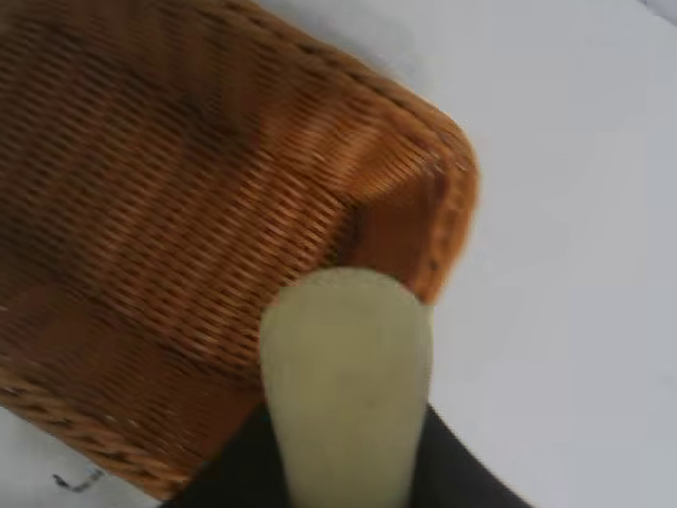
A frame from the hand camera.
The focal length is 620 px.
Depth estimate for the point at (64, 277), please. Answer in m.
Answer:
Approximately 0.327 m.
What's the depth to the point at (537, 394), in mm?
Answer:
The point at (537, 394) sits about 339 mm away.
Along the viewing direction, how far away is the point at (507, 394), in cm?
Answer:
Close to 33.8 cm.
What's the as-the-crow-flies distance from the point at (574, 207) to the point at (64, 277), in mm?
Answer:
278 mm or so.
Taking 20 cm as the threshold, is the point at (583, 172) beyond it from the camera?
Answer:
yes
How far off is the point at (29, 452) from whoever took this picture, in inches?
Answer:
Depth: 12.7 in.
